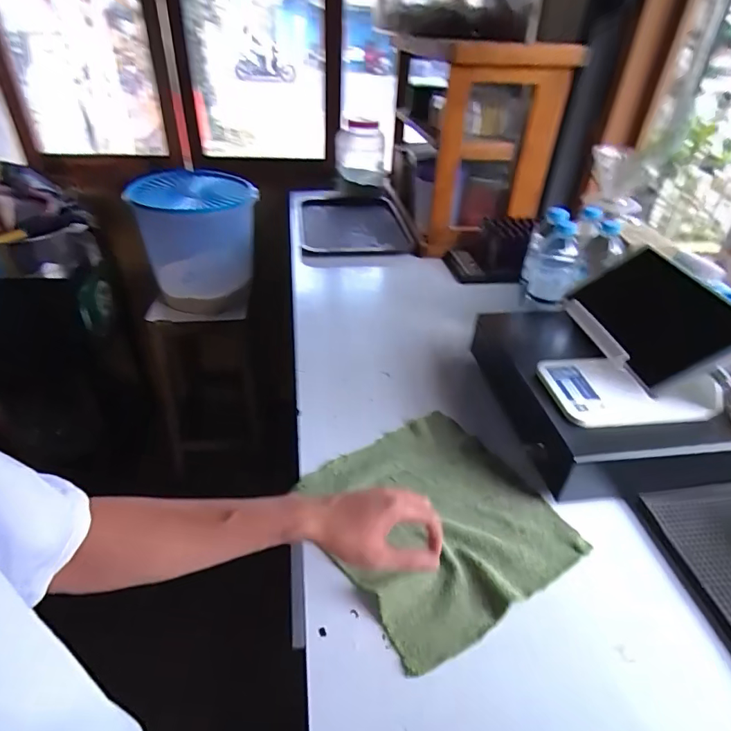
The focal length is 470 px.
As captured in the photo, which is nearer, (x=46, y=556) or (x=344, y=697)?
(x=46, y=556)

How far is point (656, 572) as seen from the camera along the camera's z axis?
0.537 metres

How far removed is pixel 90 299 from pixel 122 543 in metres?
1.210

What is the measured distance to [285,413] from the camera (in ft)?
5.626

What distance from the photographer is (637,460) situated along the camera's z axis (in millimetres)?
561

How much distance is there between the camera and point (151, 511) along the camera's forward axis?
1.369ft

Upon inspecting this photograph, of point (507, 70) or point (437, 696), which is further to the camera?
point (507, 70)

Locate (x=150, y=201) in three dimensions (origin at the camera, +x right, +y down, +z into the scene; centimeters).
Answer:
(-55.1, -42.2, 120.9)

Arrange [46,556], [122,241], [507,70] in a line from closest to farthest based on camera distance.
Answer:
[46,556]
[507,70]
[122,241]

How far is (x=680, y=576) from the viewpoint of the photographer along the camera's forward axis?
54.2cm

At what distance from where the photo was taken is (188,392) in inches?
66.29

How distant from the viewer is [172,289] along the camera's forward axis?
139.1 cm

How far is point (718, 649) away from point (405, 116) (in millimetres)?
1408

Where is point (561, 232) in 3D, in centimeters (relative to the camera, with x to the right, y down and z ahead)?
(33.1, -22.4, 79.6)

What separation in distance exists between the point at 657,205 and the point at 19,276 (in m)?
2.544

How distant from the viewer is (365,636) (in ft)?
1.516

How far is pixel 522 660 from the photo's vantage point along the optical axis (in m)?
0.448

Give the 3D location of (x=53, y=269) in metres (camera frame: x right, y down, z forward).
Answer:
(-0.879, -0.270, 1.329)

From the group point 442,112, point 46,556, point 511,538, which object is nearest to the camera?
point 46,556

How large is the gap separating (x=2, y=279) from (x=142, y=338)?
40.0 cm

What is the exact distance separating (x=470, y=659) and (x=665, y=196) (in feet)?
7.875

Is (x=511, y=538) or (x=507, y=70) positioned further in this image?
(x=507, y=70)

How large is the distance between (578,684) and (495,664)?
0.077 meters
